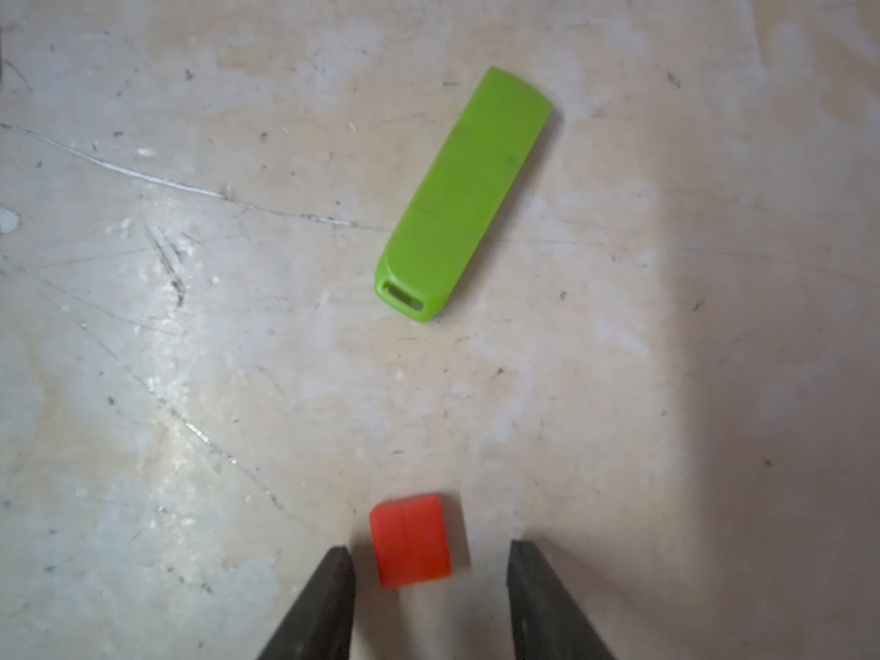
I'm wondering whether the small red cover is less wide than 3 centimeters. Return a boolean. true
